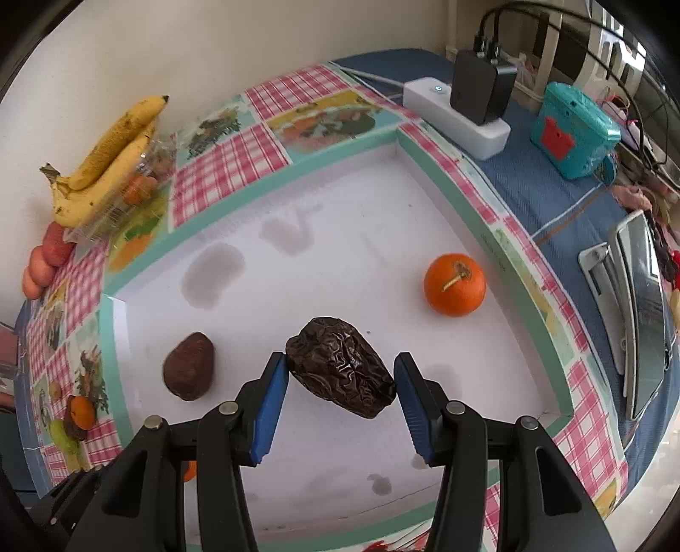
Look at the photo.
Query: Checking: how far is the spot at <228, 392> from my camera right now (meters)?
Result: The camera is 0.153 meters from the spot at <228, 392>.
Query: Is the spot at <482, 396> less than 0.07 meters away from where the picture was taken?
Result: No
